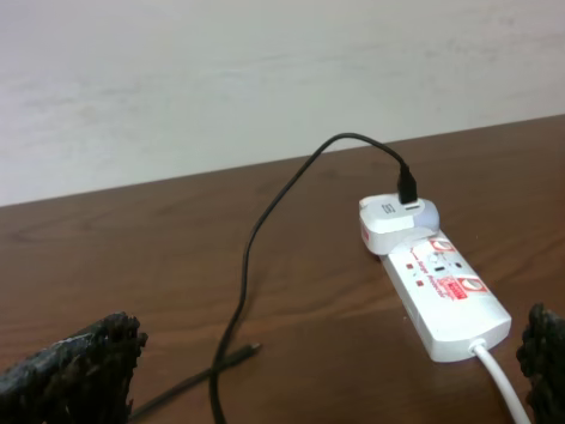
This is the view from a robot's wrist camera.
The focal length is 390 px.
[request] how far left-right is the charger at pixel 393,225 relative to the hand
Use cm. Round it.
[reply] right 6
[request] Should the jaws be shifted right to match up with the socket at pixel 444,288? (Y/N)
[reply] Y
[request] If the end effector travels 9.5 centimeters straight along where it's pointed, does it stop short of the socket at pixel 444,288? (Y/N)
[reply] Y
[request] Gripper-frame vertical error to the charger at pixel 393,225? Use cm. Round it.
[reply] down 8
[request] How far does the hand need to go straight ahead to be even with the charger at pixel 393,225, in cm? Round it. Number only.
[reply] 23
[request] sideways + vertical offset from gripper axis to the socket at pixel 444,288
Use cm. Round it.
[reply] right 9 / down 11
